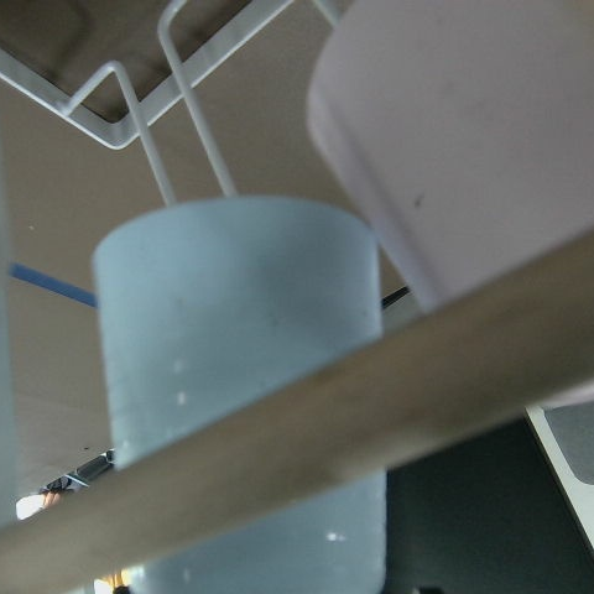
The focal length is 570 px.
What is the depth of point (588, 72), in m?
0.093
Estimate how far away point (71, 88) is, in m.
0.213
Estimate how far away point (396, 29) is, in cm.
11.2
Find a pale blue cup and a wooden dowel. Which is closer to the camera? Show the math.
Pale blue cup: pixel (230, 296), depth ≈ 9.7 cm
Wooden dowel: pixel (532, 334), depth ≈ 5.3 cm
Comparison: 5.3 < 9.7
Answer: wooden dowel
